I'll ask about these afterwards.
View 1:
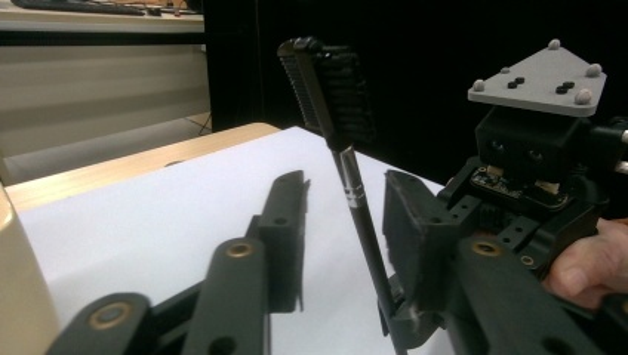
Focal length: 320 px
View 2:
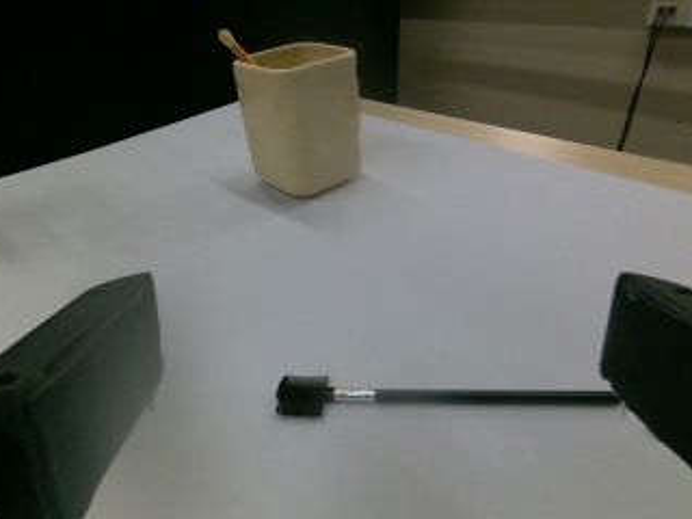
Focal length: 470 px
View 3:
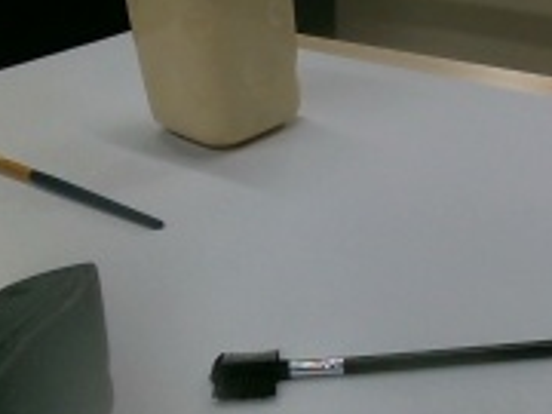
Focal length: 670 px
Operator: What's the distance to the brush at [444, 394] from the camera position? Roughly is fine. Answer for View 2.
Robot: The camera is 0.2 metres from the brush at [444, 394].
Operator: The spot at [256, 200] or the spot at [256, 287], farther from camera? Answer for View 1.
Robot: The spot at [256, 200] lies farther out.
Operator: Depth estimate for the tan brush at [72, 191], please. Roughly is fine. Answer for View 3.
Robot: It's about 0.4 metres away.
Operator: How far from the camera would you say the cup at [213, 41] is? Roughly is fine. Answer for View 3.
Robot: The depth is 0.4 metres.
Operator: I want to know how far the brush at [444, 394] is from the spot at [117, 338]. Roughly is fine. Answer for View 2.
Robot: 0.2 metres
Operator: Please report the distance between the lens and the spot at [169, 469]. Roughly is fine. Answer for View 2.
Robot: Looks like 0.2 metres.
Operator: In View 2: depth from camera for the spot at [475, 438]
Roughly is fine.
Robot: The camera is 0.2 metres from the spot at [475, 438].
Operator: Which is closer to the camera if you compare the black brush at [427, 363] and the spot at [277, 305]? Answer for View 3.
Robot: The black brush at [427, 363], by the look of it.
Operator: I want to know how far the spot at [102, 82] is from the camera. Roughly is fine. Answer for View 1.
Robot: I'd say 1.3 metres.
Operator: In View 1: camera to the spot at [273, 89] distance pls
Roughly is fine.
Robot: 1.4 metres, roughly.
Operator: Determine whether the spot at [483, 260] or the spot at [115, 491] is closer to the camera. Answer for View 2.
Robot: The spot at [115, 491] is in front.
